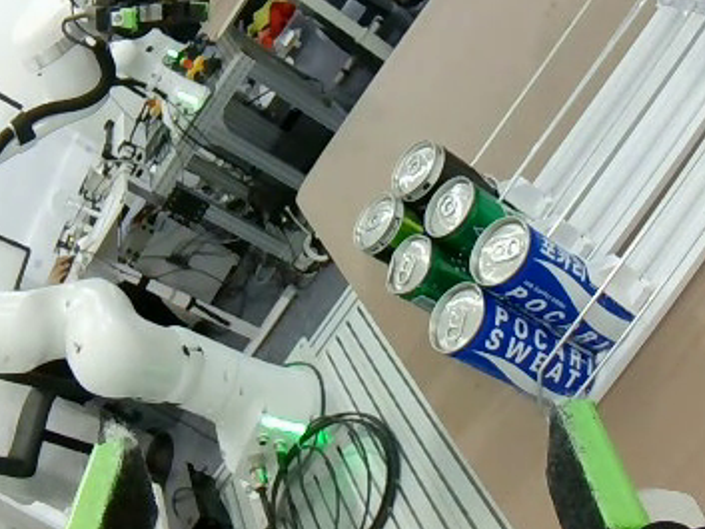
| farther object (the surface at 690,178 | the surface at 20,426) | The surface at 20,426 |
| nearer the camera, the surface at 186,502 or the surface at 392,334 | The surface at 392,334 |
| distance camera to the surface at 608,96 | 66 cm |
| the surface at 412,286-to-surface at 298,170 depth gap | 236 cm |
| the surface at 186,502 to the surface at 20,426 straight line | 207 cm |
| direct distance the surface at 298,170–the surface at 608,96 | 230 cm |
